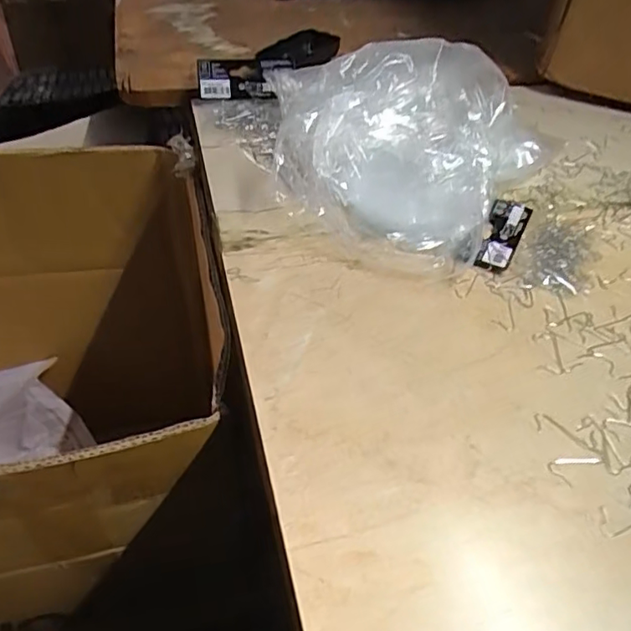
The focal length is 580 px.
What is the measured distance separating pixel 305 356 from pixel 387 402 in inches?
2.40

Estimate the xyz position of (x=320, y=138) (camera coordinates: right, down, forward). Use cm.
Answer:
(0.4, -14.4, 47.4)

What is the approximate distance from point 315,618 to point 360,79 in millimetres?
413

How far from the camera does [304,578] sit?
0.271m

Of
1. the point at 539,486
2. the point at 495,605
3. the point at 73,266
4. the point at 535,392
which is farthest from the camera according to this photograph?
the point at 73,266

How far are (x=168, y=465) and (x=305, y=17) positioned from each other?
2.115ft

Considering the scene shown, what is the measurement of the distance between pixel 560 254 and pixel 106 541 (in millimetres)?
420

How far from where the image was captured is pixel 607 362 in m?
0.387

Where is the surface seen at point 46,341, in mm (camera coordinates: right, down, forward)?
(-345, 34, 735)

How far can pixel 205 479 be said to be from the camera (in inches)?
18.89

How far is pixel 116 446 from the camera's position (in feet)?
1.176

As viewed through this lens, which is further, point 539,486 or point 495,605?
point 539,486

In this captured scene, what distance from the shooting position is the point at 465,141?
483 mm

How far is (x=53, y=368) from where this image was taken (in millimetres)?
743

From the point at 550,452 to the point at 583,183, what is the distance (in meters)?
0.323

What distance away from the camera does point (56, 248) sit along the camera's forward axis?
65.2 cm

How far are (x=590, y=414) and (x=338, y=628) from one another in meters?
0.201

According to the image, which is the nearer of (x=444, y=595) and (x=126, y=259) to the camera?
(x=444, y=595)

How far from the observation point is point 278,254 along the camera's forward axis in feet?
1.466

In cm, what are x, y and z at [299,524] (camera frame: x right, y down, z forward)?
(-0.8, 10.5, 29.1)

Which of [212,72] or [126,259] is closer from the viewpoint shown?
[212,72]

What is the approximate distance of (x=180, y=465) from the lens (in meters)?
0.397

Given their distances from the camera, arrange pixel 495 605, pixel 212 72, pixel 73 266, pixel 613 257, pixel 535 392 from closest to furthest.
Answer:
pixel 495 605 → pixel 535 392 → pixel 613 257 → pixel 212 72 → pixel 73 266
